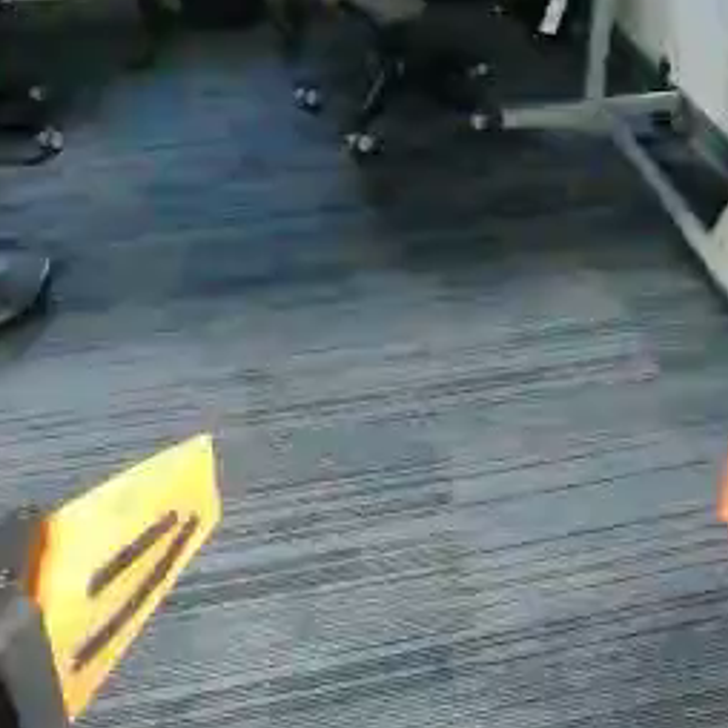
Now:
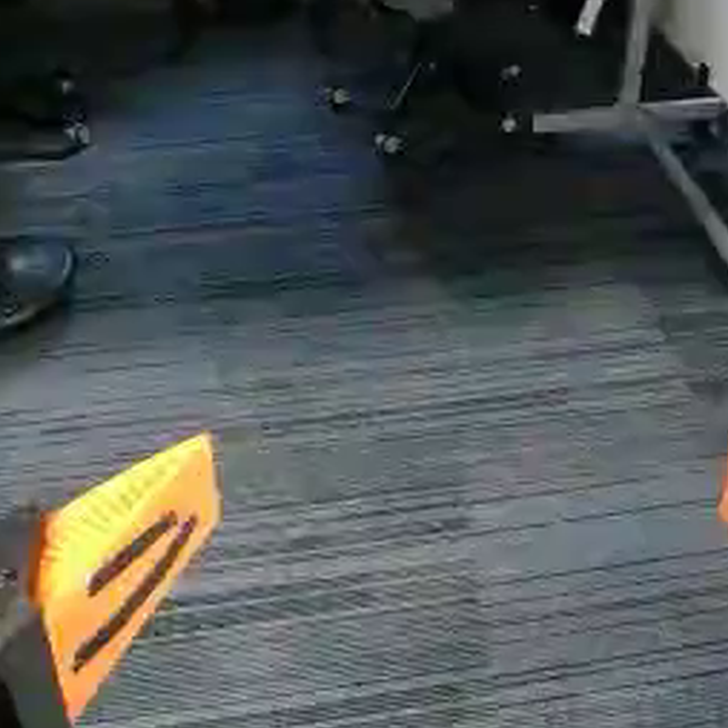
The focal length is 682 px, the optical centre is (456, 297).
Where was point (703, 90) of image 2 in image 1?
[664, 84]
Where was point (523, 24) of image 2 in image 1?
[489, 24]
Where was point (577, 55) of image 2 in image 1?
[542, 53]
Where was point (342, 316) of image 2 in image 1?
[322, 307]
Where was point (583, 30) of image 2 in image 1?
[548, 29]
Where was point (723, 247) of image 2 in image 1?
[688, 232]
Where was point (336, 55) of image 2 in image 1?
[307, 57]
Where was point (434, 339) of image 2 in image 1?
[412, 326]
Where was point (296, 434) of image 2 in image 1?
[281, 420]
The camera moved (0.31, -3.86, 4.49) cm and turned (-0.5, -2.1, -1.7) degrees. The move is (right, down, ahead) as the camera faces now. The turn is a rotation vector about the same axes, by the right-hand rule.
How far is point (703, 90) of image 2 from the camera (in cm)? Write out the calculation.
Same point in image 1: (664, 84)
Lens distortion: small
With the camera's turn undone = (664, 84) rotated by (0.5, 2.1, 1.7) degrees = (699, 82)
Shift in y = 82 - 90 = -8 px, too small to triangulate
Estimated depth ≈ 201.3 cm
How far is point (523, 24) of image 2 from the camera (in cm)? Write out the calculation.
Same point in image 1: (489, 24)
Lens distortion: small
With the camera's turn undone = (489, 24) rotated by (0.5, 2.1, 1.7) degrees = (523, 18)
Shift in y = 18 - 24 = -6 px, too small to triangulate
Estimated depth ≈ 259.9 cm
